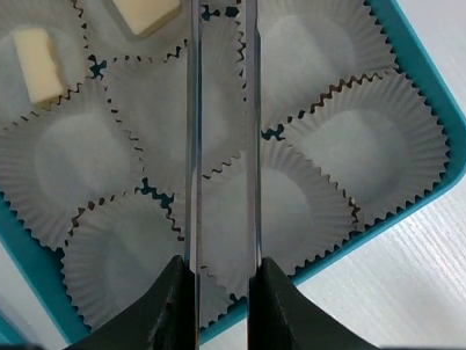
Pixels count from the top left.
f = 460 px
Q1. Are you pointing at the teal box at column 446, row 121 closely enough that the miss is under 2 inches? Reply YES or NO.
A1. NO.

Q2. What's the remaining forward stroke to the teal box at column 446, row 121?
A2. Roughly 2.8 inches.

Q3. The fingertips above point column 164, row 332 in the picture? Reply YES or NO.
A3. YES.

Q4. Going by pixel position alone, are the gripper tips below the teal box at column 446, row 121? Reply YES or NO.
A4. YES.

